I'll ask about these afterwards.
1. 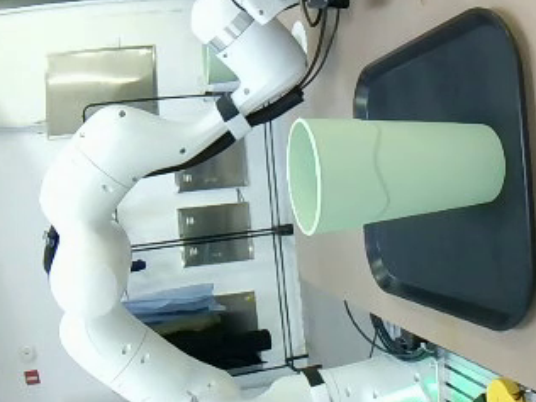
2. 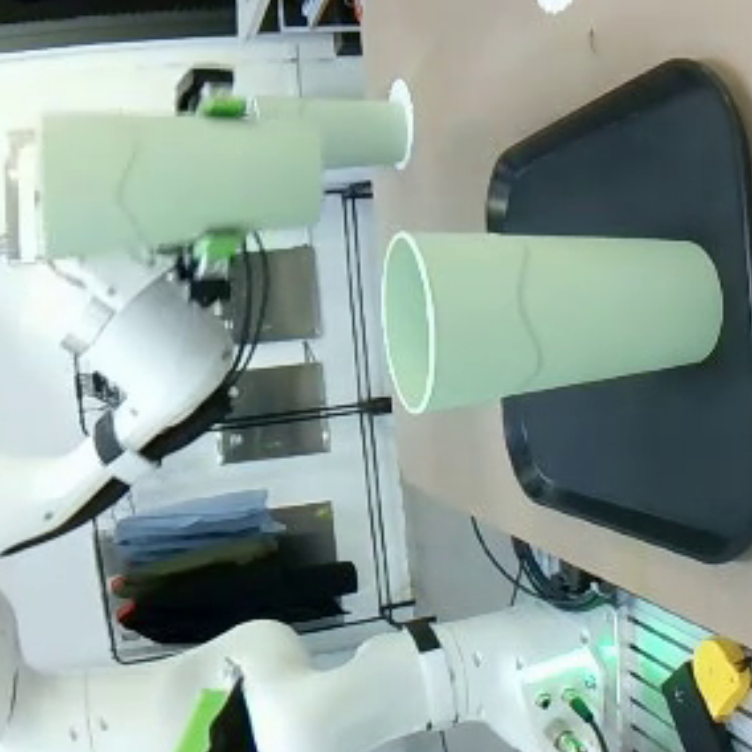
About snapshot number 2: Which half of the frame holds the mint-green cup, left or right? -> right
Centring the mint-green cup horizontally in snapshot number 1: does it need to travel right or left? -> left
